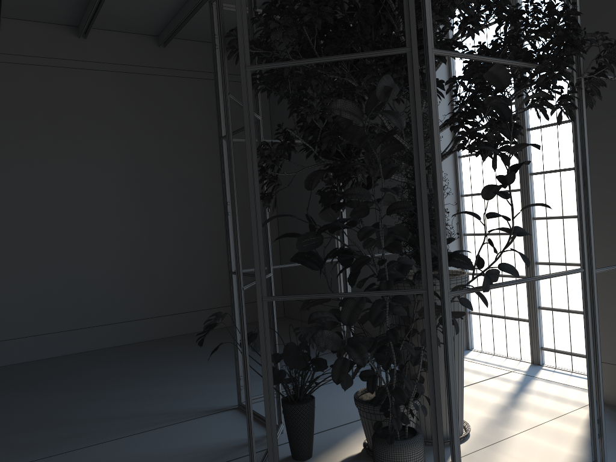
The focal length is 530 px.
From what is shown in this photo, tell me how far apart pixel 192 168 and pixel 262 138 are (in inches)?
173

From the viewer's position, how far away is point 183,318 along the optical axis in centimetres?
777

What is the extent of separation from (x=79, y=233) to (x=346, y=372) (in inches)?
217

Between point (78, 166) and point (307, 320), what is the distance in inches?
153

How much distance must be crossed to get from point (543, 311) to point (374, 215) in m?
2.25

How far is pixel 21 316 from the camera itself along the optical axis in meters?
6.70

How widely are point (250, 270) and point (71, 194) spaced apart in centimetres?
368

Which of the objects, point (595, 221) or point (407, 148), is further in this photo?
point (595, 221)

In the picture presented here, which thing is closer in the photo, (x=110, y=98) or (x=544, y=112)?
(x=544, y=112)

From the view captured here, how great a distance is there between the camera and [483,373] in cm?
492

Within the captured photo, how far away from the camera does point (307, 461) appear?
3385mm

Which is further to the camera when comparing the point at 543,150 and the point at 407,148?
the point at 543,150

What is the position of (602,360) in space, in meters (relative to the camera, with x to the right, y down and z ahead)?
(2.20, 0.97, 3.98)

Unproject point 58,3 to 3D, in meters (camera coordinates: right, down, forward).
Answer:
(-2.99, -2.72, 6.39)

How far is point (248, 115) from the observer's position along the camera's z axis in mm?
2520

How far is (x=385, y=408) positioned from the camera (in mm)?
2969

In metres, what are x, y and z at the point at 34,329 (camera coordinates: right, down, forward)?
(-3.47, 1.25, 6.77)

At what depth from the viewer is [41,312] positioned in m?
6.82

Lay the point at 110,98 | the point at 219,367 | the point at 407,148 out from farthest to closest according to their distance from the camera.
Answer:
1. the point at 110,98
2. the point at 219,367
3. the point at 407,148

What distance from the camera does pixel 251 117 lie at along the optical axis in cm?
253

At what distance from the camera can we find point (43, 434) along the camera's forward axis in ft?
13.7

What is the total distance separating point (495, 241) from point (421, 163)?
11.0ft

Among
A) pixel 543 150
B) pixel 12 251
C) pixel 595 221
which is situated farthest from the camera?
pixel 12 251
